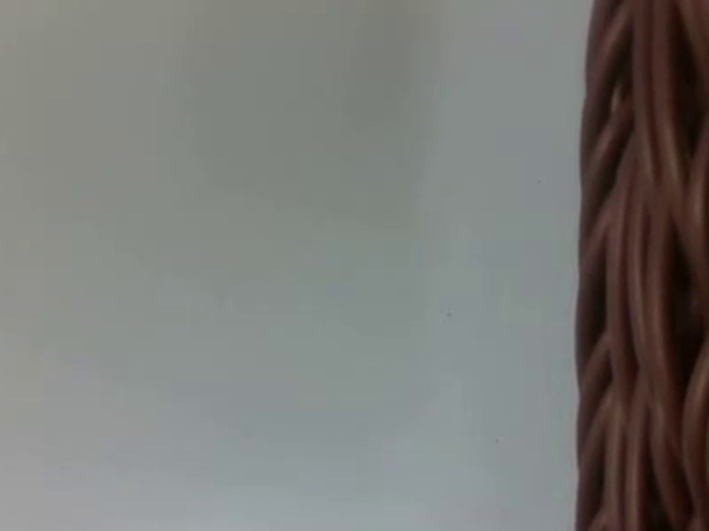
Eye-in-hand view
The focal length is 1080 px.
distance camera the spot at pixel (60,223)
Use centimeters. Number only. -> 31.4
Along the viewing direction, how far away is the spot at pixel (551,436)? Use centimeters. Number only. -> 39.6
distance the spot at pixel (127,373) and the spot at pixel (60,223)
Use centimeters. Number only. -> 4.9
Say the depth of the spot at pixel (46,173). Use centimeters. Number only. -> 31.2
